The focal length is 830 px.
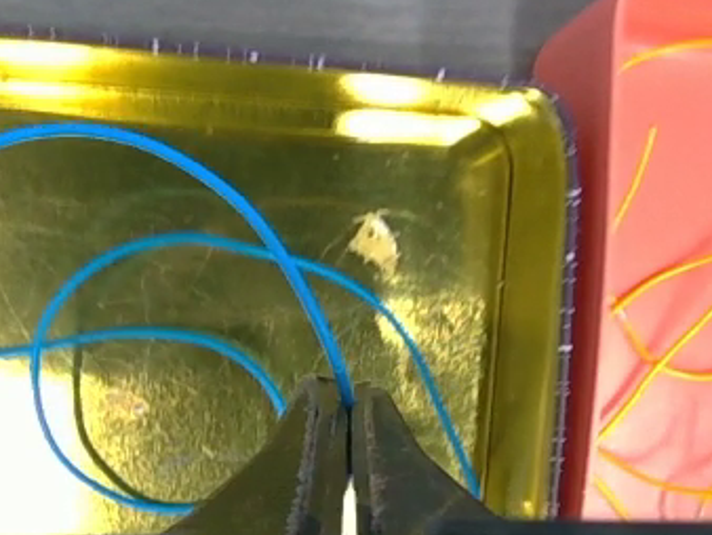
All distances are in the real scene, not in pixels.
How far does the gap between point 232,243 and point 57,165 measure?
0.148 ft

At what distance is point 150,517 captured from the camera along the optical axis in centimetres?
20.4

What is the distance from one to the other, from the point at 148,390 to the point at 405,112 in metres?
0.091

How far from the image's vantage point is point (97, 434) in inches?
7.97

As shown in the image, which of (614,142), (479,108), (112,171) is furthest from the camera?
(112,171)

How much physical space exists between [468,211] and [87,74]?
0.094 m

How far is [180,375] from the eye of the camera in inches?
7.99

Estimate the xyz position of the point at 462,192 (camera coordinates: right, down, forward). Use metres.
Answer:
(0.026, -0.018, 0.206)

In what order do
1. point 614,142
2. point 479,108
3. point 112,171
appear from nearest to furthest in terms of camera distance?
point 614,142 → point 479,108 → point 112,171

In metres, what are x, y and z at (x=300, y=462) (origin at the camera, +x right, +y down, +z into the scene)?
(-0.007, 0.024, 0.101)

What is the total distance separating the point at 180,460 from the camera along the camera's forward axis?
0.204 meters

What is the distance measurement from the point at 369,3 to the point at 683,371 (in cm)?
12.5

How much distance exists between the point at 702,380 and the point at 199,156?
0.142 metres

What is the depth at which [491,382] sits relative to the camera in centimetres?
20.8

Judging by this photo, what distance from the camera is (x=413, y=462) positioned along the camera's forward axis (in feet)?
0.334

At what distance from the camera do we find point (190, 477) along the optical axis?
8.05 inches

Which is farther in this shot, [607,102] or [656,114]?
[656,114]

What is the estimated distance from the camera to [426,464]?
4.01 inches

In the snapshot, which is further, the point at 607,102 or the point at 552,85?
the point at 552,85

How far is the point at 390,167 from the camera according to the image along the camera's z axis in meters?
0.204

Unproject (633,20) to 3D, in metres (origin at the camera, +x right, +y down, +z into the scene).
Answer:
(0.065, -0.058, 0.195)

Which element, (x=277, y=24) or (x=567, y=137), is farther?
(x=277, y=24)

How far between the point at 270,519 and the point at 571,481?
91 millimetres
